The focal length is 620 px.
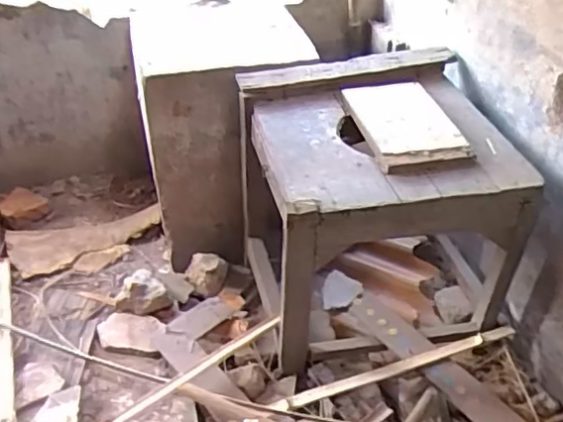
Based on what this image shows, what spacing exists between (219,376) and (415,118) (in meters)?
0.58

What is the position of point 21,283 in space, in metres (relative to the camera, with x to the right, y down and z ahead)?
(-0.570, 0.159, 1.366)

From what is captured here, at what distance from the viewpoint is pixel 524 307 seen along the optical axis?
120.8 cm

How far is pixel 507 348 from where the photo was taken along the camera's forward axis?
4.080 ft

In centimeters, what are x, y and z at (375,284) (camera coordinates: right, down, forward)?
(21.0, 16.6, 139.9)

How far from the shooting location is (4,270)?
136.0 centimetres

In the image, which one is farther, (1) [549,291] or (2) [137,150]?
(2) [137,150]

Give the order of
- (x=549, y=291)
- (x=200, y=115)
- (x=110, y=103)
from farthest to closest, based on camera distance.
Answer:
(x=110, y=103), (x=200, y=115), (x=549, y=291)

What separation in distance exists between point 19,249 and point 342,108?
2.640ft

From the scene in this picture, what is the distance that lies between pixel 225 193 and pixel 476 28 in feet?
1.98

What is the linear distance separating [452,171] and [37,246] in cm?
95.5

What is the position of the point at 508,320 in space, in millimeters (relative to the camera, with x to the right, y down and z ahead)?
(450, 216, 1232)

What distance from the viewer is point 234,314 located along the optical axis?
124.4 centimetres

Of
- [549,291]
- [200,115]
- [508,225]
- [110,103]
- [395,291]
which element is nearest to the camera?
[508,225]

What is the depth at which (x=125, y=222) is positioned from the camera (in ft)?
4.83

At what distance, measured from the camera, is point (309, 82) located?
118.5 cm

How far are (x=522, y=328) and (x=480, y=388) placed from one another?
0.16 meters

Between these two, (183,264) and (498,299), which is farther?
(183,264)

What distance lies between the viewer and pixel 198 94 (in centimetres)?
120.3

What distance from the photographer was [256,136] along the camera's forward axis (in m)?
1.13

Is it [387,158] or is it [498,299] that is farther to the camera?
[498,299]

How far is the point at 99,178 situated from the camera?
5.214 feet

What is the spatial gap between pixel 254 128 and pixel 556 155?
52.3 centimetres
